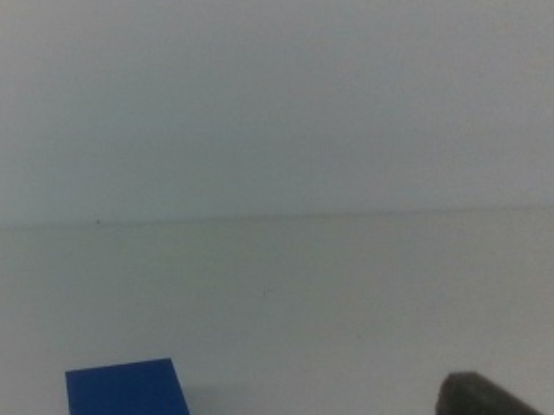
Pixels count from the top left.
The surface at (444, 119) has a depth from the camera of 635 mm.
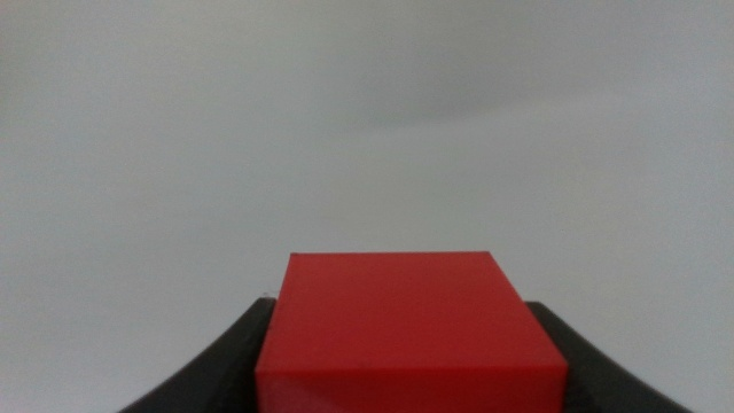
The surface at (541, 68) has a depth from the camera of 206 mm.
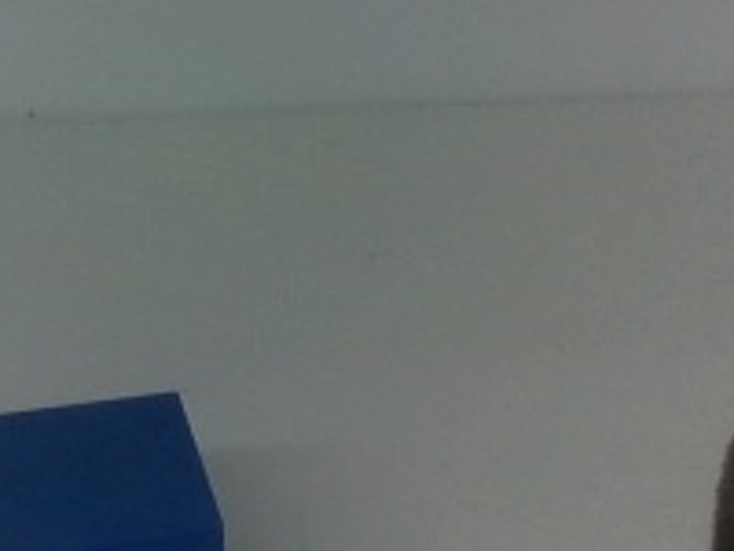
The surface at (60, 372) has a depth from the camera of 477 mm.
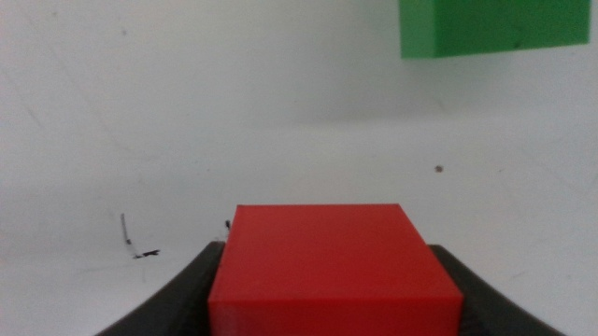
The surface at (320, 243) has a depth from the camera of 106 mm.
